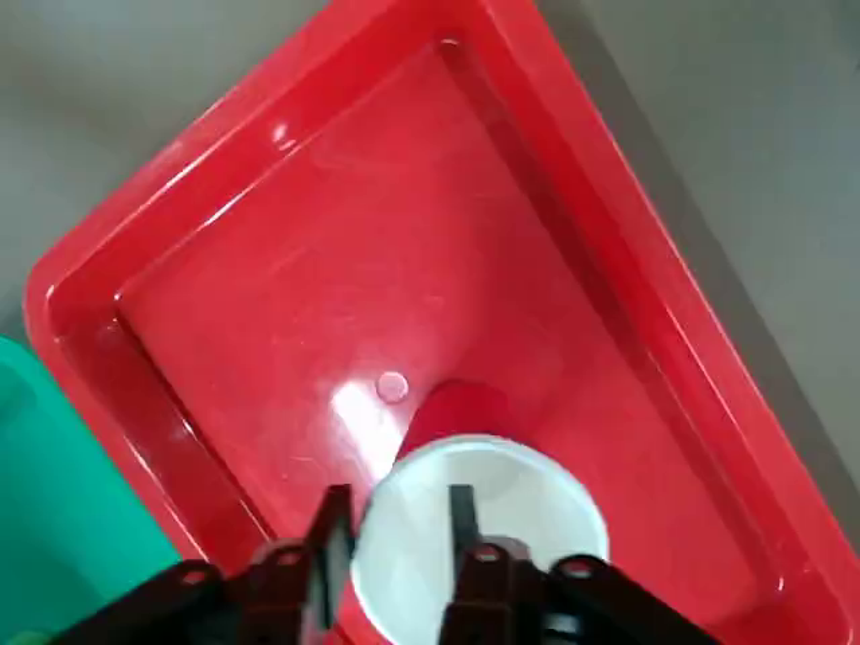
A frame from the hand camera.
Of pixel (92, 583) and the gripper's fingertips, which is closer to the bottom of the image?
Pixel (92, 583)
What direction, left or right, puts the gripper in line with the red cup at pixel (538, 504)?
Right
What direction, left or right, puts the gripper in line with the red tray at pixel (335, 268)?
Left
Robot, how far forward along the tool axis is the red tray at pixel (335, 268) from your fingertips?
87 millimeters
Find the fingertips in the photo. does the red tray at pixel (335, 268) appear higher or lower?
Higher
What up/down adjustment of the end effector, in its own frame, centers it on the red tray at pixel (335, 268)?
71 millimeters up
